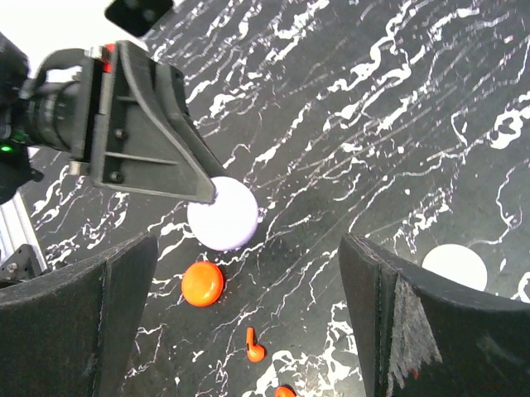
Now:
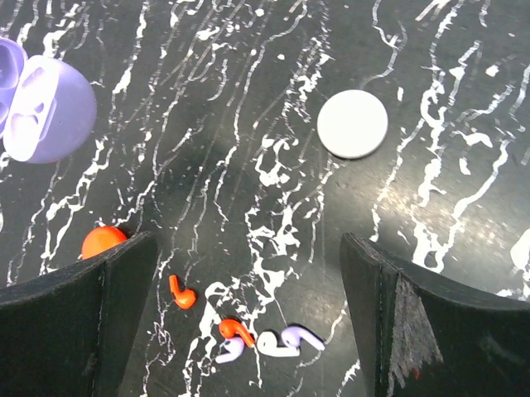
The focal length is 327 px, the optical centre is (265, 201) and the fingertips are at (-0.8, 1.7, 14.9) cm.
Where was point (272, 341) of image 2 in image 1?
out of view
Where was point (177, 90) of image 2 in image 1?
[310, 180]
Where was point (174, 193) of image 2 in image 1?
[277, 260]
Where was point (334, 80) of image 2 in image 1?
[447, 229]
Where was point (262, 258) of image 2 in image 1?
[335, 348]
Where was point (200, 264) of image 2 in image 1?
[278, 329]
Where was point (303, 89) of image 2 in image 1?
[418, 225]
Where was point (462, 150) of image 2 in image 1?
out of view
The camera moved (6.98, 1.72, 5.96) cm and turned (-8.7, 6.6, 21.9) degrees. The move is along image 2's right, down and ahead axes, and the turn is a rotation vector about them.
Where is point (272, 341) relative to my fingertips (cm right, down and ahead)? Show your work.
Match in image 1: out of view, so can't triangulate
Depth by eye ≈ 25.4 cm
Right of the camera = (x - centre x) · depth / focal length = (272 - 265) · 25.4 / 327 = 0.5 cm
Down from the camera = (y - centre y) · depth / focal length = (341 - 201) · 25.4 / 327 = 10.9 cm
From the fingertips = (right, down, depth) - fingertips = (0.5, 10.9, 25.4) - (-0.8, 1.7, 14.9) = (1.3, 9.2, 10.5) cm
Between the fingers? no
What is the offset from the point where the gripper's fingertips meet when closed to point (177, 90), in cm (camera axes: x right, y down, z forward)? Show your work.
Match in image 1: (310, 180)
Lens distortion: small
Corrected for the turn = (310, 180) rotated by (8.7, -6.6, -21.9) degrees = (253, 122)
Shift in x = 253 - 177 = 76 px
Pixels from centre = 253 - 265 = -12 px
Depth = (focal length · move right - pixels from centre · move ahead) / shift = (327 · 6.98 - (-12) · 5.96) / 76 = (2282.46 - (-71.52)) / 76 = 2353.98 / 76 = 31.0 cm
Right of the camera = (x - centre x) · depth / focal length = (177 - 265) · 31.0 / 327 = -8.3 cm
Down from the camera = (y - centre y) · depth / focal length = (90 - 201) · 31.0 / 327 = -10.5 cm
From the fingertips = (right, down, depth) - fingertips = (-8.3, -10.5, 31.0) - (-0.8, 1.7, 14.9) = (-7.5, -12.2, 16.1) cm
Between the fingers? no
